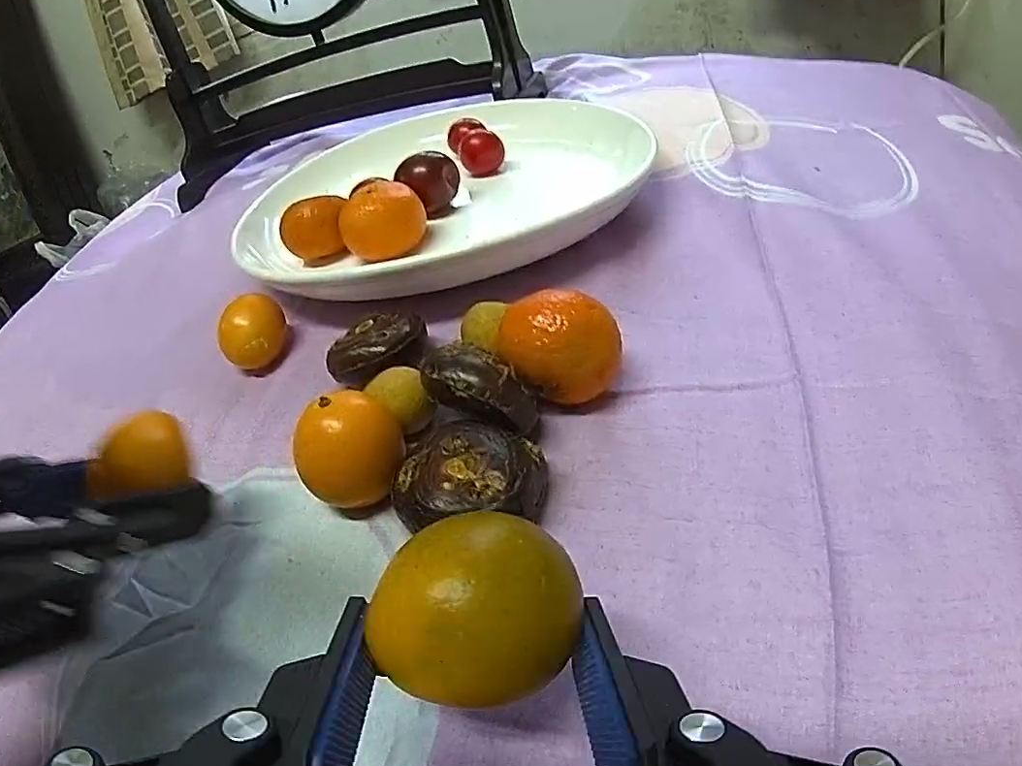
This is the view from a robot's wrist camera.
How much jaw opening does the duller orange require? Give it in mm. Answer: 38 mm
What's the z-distance of the duller orange from the camera? Give it in mm. Answer: 98 mm
